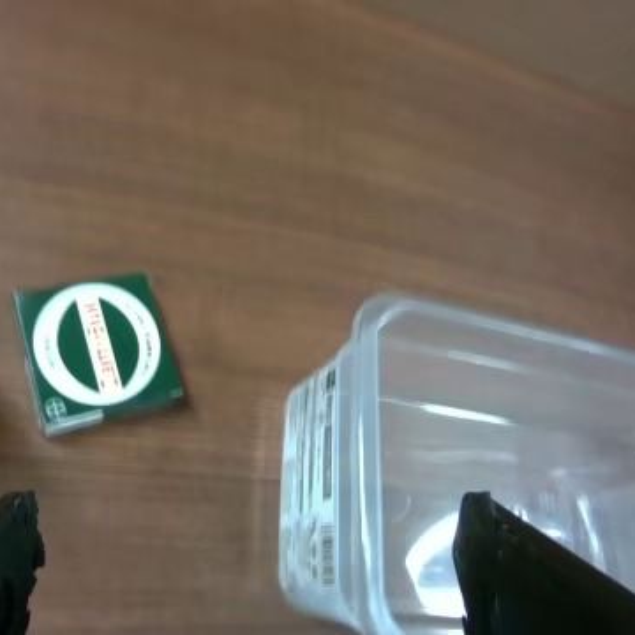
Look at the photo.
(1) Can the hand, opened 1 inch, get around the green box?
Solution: no
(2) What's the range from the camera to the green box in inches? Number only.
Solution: 9.9
